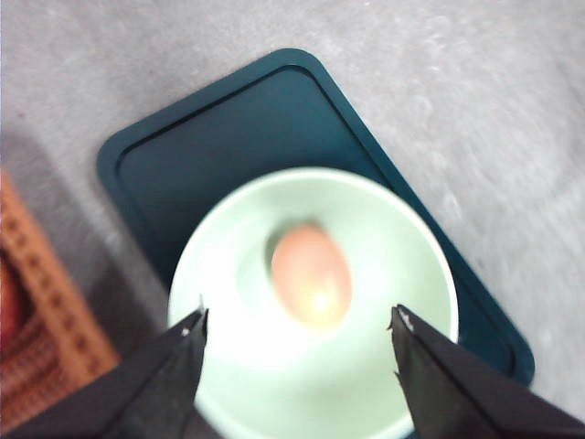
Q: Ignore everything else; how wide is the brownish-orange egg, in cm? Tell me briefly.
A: The width across the brownish-orange egg works out to 4.5 cm.
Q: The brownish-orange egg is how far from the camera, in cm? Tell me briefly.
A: Along the camera's viewing axis, the brownish-orange egg is 23.9 cm out.
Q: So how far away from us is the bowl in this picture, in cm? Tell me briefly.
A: From the lens, the bowl is about 21.9 cm away.
